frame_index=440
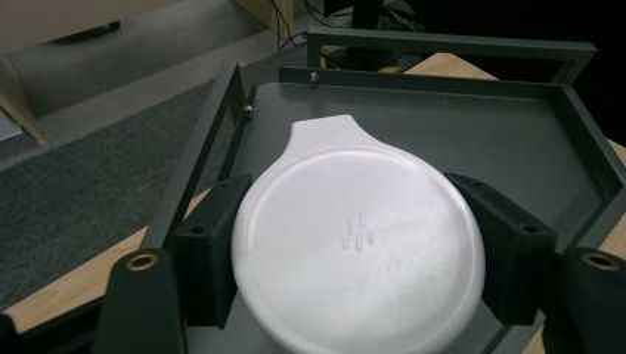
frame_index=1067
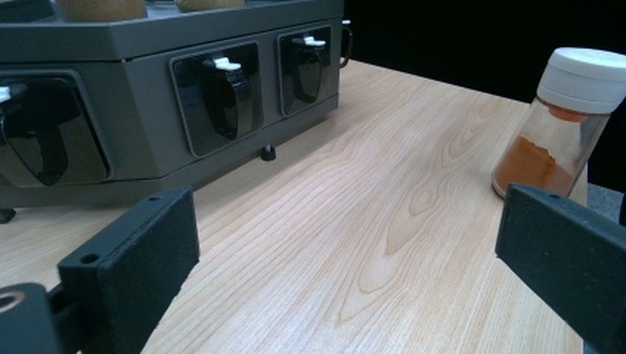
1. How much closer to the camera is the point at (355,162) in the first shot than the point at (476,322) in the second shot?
11.5 centimetres.
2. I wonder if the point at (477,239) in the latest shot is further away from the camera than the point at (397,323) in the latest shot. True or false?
True.
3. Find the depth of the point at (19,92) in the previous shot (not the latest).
About 142.9 centimetres.
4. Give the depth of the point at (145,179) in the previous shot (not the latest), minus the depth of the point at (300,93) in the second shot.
87.4 centimetres.
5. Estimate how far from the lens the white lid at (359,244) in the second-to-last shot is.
About 8.0 centimetres.
